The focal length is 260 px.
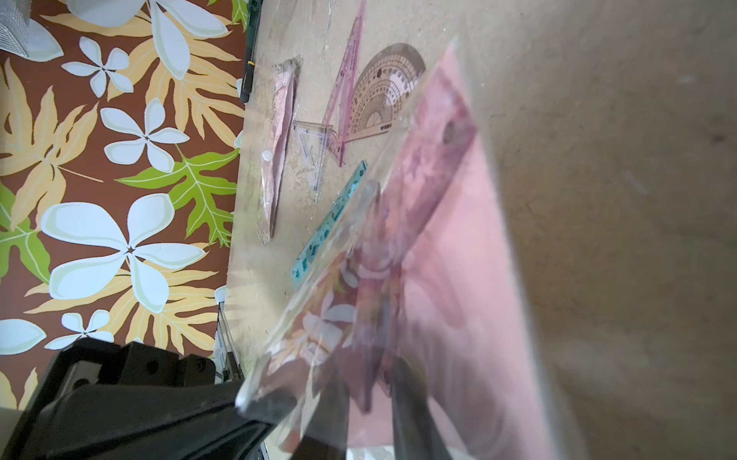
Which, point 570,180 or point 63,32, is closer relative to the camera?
point 570,180

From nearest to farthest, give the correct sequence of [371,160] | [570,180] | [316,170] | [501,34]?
[570,180], [501,34], [371,160], [316,170]

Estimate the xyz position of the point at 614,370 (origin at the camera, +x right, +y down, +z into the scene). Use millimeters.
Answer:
(76, 40, 79)

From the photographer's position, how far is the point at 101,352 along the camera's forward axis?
0.409ft

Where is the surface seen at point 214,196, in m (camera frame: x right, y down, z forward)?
(-0.381, -0.076, 0.649)

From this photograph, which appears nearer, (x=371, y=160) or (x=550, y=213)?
(x=550, y=213)

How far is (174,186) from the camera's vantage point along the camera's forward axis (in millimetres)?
600

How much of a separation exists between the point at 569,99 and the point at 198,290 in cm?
77.9

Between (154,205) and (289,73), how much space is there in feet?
1.576

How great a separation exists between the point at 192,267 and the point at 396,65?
0.682 metres

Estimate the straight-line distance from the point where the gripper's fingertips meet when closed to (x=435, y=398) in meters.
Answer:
0.042

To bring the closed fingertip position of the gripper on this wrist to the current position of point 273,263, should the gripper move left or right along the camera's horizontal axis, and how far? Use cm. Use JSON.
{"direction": "left", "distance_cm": 12.8}

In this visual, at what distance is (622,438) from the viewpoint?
7.6 centimetres

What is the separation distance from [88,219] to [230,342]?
367 millimetres

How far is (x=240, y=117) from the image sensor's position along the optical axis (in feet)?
2.159

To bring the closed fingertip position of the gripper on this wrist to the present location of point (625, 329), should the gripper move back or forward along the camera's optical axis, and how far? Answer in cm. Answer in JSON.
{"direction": "back", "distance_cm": 1.8}

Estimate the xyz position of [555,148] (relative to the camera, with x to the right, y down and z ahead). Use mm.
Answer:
(70, -28, 95)

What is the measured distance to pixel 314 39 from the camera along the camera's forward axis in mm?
293

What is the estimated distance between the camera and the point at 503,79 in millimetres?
113

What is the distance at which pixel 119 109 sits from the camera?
527 mm

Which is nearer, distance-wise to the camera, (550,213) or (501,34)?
(550,213)

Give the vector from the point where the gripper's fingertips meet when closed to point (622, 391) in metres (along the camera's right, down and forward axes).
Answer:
(0.076, -0.005, -0.018)

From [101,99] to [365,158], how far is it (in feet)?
2.103

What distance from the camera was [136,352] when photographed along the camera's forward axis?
0.136 metres

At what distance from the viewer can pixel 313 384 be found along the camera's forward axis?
0.091 metres

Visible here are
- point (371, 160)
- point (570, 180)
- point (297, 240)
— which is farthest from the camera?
point (297, 240)
